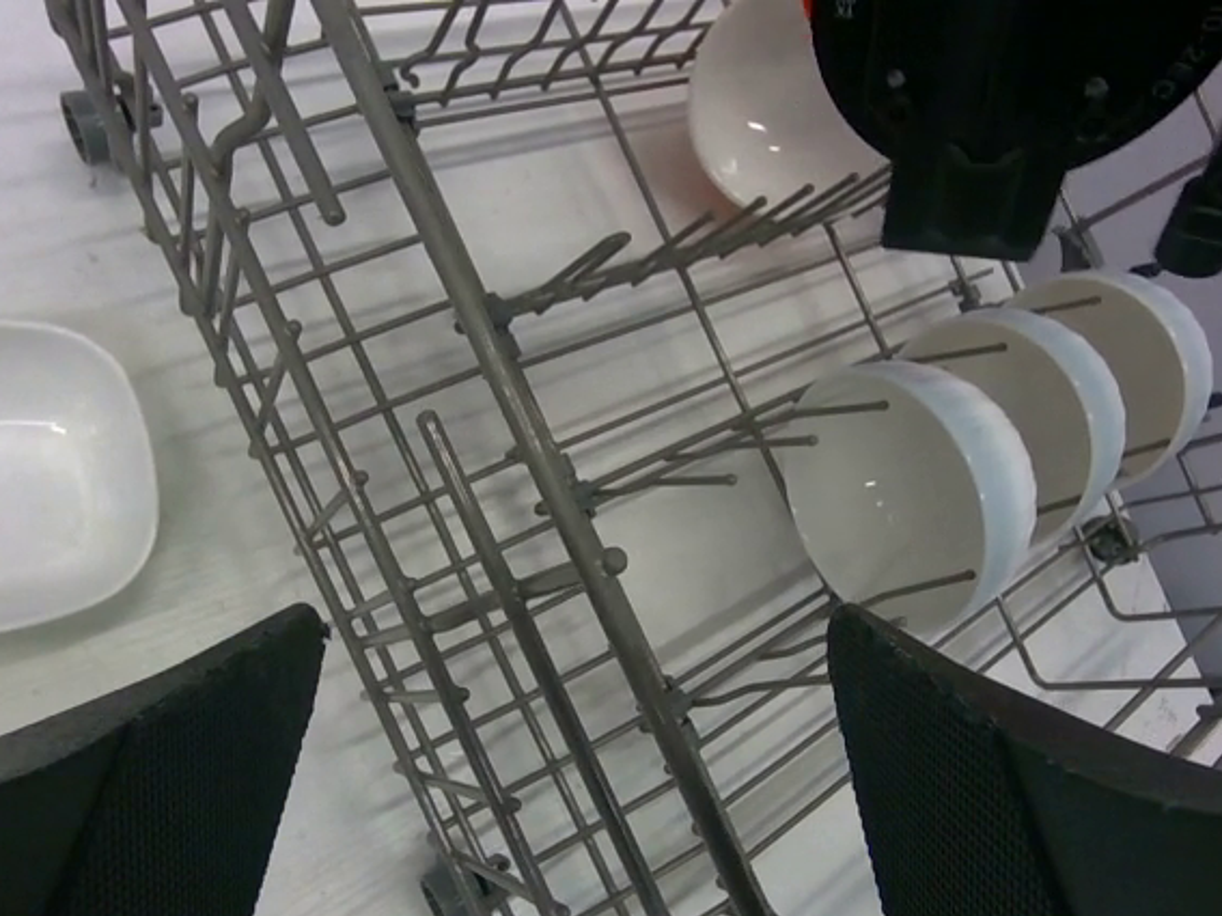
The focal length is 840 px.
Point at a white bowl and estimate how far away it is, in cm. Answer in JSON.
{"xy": [29, 451], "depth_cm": 30.1}
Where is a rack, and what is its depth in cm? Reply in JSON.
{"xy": [475, 421], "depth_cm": 38.3}
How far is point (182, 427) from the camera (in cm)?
33.3
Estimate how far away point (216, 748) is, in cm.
11.0
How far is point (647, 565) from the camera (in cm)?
40.9
